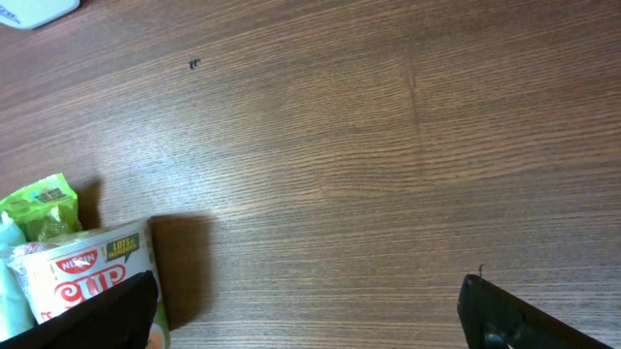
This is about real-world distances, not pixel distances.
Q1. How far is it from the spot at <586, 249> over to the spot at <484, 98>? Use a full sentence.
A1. The spot at <586, 249> and the spot at <484, 98> are 0.116 m apart.

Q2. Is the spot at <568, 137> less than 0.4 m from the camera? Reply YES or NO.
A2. YES.

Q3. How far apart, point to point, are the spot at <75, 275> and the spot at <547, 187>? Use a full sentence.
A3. The Euclidean distance from the spot at <75, 275> to the spot at <547, 187> measures 0.312 m.

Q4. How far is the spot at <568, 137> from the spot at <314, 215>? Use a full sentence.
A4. In the real scene, the spot at <568, 137> and the spot at <314, 215> are separated by 0.177 m, point to point.

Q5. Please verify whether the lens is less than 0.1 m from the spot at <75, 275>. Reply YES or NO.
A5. NO.

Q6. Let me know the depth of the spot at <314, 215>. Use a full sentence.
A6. Seen from the camera, the spot at <314, 215> lies at a depth of 0.242 m.

